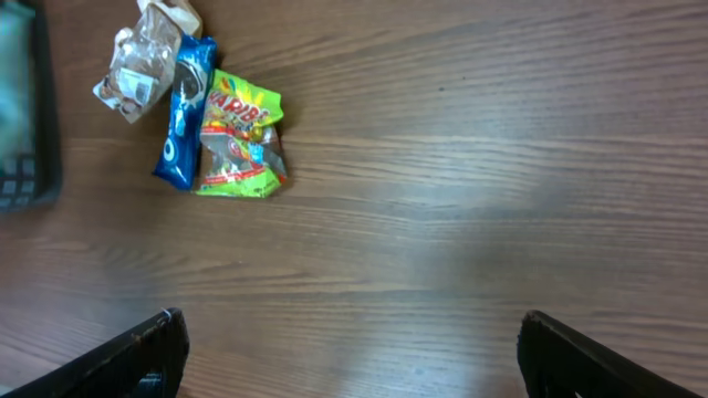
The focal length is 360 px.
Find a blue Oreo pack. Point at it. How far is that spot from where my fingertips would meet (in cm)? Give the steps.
Where the fingertips would meet: pixel (349, 329), depth ≈ 9.5 cm
Blue Oreo pack: pixel (175, 169), depth ≈ 45.3 cm
Ahead = object depth − fingertip depth = 45.3 − 9.5 = 35.8 cm
Right of the fingertips ≈ -22.2 cm
Down from the fingertips ≈ -7.0 cm
Distance = √(ahead² + right² + down²) = √(35.8² + (-22.2)² + (-7.0)²) = 42.7 cm
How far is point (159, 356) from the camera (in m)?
0.082
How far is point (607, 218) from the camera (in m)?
0.336
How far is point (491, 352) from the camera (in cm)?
37.0
